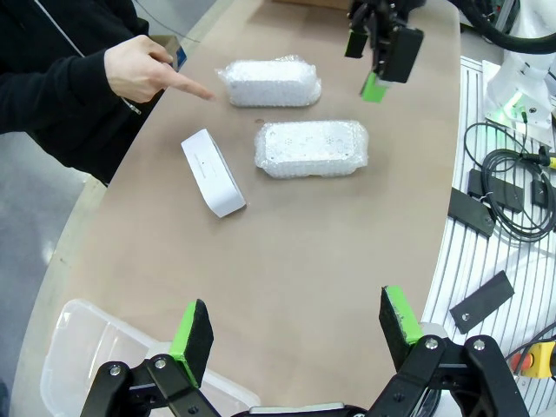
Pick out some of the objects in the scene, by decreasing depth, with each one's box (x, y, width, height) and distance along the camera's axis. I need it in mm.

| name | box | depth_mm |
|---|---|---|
| black flat plate | [448, 188, 47, 50] | 584 |
| black flat plate | [467, 169, 58, 44] | 573 |
| black flat plate | [531, 180, 17, 28] | 561 |
| black flat plate | [450, 271, 64, 63] | 512 |
| bubble-wrapped package | [217, 56, 104, 51] | 490 |
| bubble-wrapped package | [255, 121, 113, 57] | 463 |
| white cardboard box | [182, 129, 64, 88] | 445 |
| clear plastic bin | [40, 300, 220, 117] | 412 |

